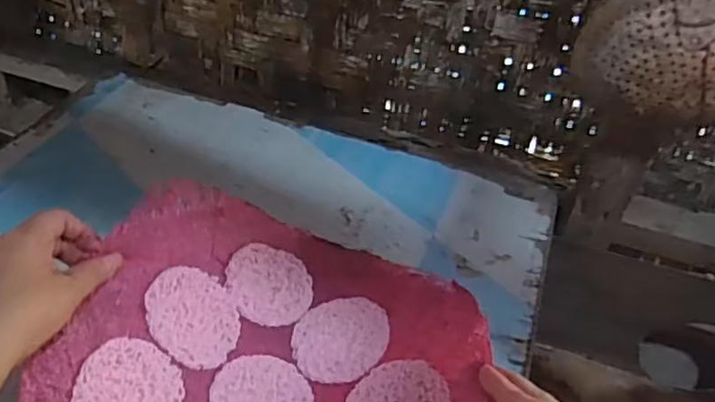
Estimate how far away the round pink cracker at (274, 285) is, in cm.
54.1
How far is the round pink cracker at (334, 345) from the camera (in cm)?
50.4
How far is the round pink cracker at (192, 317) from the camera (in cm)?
48.0
